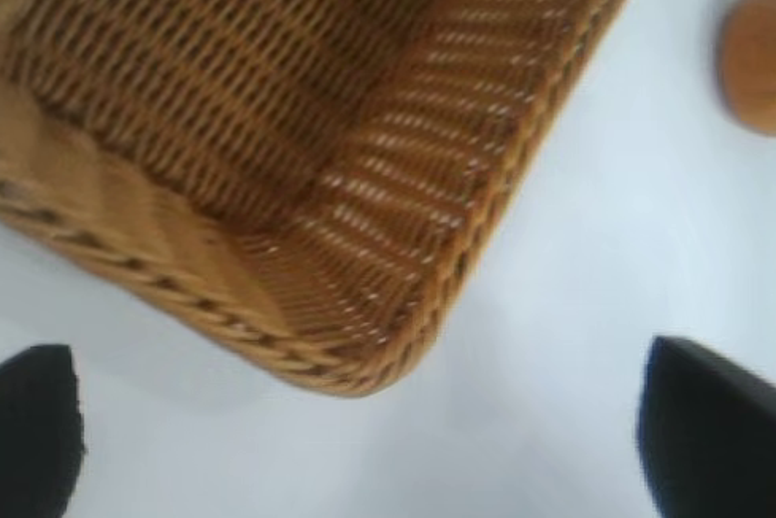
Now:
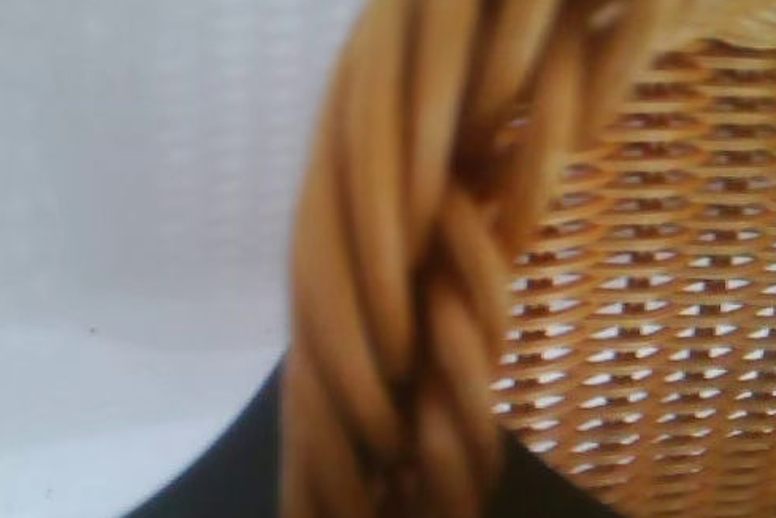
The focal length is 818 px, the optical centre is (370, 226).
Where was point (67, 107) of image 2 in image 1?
out of view
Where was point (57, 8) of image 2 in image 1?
out of view
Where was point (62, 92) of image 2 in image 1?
out of view
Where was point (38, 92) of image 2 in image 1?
out of view
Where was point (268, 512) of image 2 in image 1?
on the gripper
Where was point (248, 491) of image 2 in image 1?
on the gripper
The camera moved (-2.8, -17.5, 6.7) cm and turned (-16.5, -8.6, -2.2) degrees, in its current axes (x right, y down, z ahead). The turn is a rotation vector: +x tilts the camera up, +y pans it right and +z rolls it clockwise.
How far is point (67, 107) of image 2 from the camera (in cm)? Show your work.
Same point in image 1: out of view, so can't triangulate
Estimated depth ≈ 16.9 cm
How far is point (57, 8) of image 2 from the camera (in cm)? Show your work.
Same point in image 1: out of view, so can't triangulate
Estimated depth ≈ 16.2 cm
